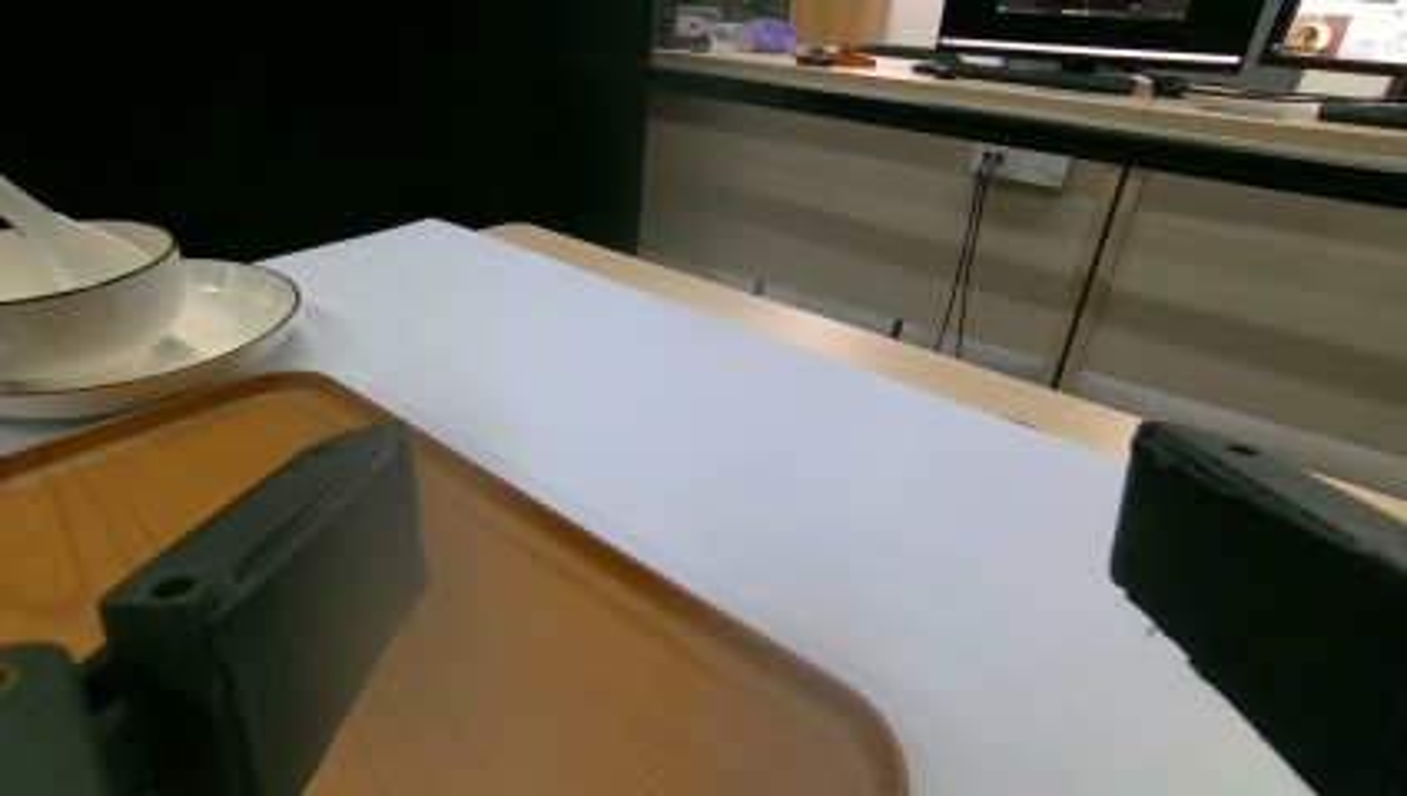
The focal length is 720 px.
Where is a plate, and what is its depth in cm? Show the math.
Position in the image: (240, 296)
Edge pixels: (61, 416), (277, 273)
Apparent size = sqrt((277 - 61)^2 + (416 - 273)^2) = 259 px
Real size: about 15.3 cm
Depth = focal length * real size / apparent size = 720 * 15.3 / 259 = 42.5 cm
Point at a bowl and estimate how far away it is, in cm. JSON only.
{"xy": [81, 333], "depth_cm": 34.5}
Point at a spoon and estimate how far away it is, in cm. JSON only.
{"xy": [84, 257], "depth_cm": 40.5}
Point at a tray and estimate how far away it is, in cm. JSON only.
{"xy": [569, 681], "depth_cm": 24.1}
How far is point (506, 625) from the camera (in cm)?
26.1
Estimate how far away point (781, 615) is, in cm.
27.7
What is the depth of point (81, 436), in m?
0.334
